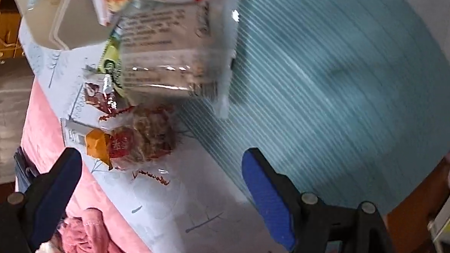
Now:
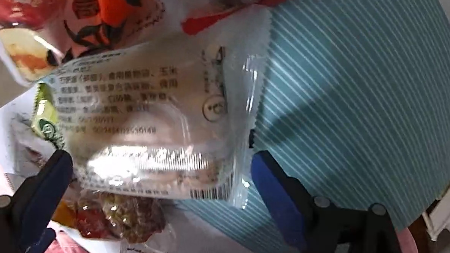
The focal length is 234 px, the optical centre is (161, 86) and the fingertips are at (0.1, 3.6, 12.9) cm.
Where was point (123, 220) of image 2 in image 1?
[144, 132]
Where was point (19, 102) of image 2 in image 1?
[91, 56]
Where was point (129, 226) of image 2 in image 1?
[147, 138]
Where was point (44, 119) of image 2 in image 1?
[109, 59]
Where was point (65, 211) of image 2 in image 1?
[103, 140]
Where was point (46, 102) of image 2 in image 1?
[113, 47]
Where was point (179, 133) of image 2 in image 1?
[183, 43]
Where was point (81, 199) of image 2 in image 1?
[118, 126]
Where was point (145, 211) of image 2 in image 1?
[161, 125]
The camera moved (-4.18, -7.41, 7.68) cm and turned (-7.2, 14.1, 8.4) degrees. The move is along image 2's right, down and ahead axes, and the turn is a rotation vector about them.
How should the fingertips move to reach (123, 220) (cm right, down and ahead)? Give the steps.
Match in image 1: (144, 132)
Lens distortion: too large to triangulate
Depth ≈ 14.4 cm
Right of the camera ≈ -2.7 cm
Down from the camera ≈ 9.4 cm
Offset = (right, down, depth) - fingertips = (-2.7, 9.4, 14.4) - (0.1, 3.6, 12.9) = (-2.8, 5.8, 1.5) cm
If I closed now, would that point be between the fingertips? no
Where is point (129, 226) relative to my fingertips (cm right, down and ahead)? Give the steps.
Match in image 1: (147, 138)
Lens distortion: too large to triangulate
Depth ≈ 14.2 cm
Right of the camera ≈ -2.3 cm
Down from the camera ≈ 9.8 cm
Offset = (right, down, depth) - fingertips = (-2.3, 9.8, 14.2) - (0.1, 3.6, 12.9) = (-2.4, 6.2, 1.3) cm
If I closed now, would that point be between the fingertips? no
